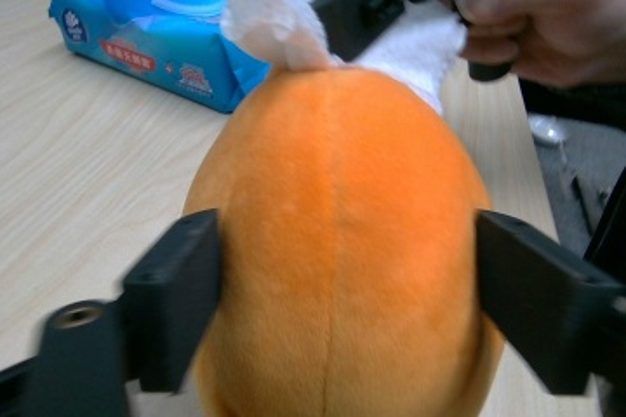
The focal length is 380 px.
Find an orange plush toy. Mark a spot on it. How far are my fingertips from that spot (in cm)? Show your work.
Where the fingertips would meet: at (345, 233), depth: about 11.4 cm
Orange plush toy: at (336, 242), depth: about 7.7 cm
Forward = object depth - fingertip depth = 7.7 - 11.4 = -3.7 cm
Right of the fingertips: about -0.5 cm
Down from the fingertips: about -0.1 cm
Total distance = sqrt(forward^2 + right^2 + down^2) = sqrt((-3.7)^2 + (-0.5)^2 + (-0.1)^2) = 3.7 cm
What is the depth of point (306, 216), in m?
0.079
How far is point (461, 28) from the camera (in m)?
0.146
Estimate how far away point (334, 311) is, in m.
0.074
